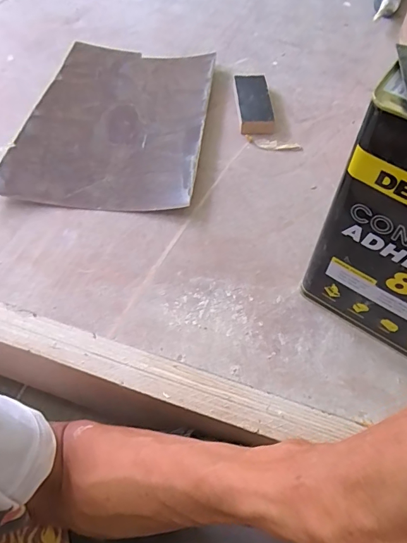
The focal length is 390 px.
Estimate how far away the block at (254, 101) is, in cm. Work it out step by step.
Edge pixels: (251, 74), (259, 135)
Real size ≈ 9.9 cm
Apparent size = √((259 - 251)² + (135 - 74)²) = 62 px
Depth = focal length · real size / apparent size = 390 · 9.9 / 62 = 62.3 cm
